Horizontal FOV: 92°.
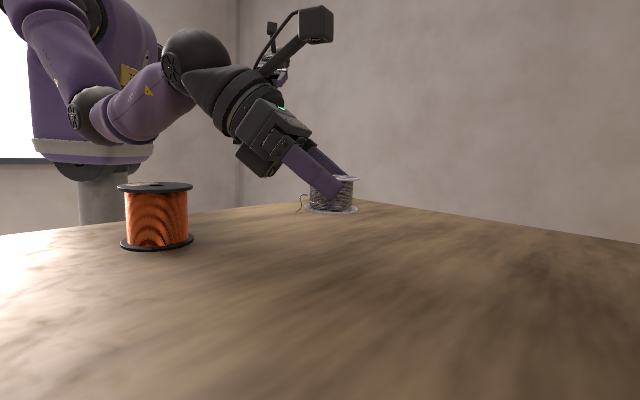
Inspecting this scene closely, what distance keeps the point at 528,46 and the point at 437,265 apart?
5.419 feet

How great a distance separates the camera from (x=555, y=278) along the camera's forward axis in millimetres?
315

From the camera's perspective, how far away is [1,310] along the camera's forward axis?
21.3cm

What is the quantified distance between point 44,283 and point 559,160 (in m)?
1.81

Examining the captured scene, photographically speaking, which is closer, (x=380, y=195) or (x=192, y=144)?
(x=380, y=195)

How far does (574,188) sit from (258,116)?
1675 mm

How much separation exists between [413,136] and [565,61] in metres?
0.78

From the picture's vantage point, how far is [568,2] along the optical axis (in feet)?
4.50

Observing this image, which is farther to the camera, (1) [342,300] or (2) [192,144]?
(2) [192,144]

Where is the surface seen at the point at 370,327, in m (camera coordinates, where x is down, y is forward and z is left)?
(0.087, 0.212, -0.035)

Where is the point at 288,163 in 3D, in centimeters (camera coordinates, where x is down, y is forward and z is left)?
(-3.0, 25.7, 2.6)

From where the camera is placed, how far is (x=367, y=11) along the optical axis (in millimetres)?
2057

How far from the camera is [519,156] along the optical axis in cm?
154.6

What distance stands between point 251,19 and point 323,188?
319.3 centimetres

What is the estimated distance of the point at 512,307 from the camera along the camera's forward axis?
0.818ft

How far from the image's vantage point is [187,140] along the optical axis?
9.184 feet

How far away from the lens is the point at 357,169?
221.9 centimetres

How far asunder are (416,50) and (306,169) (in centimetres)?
191.6

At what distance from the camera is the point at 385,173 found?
6.785ft

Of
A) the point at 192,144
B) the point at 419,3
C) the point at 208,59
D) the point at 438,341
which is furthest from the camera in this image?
the point at 192,144

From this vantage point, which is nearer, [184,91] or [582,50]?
[184,91]

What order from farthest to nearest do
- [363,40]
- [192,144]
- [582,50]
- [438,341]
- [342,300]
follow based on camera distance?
1. [192,144]
2. [363,40]
3. [582,50]
4. [342,300]
5. [438,341]

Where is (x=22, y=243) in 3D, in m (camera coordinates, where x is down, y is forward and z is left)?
(0.050, 0.353, 0.340)
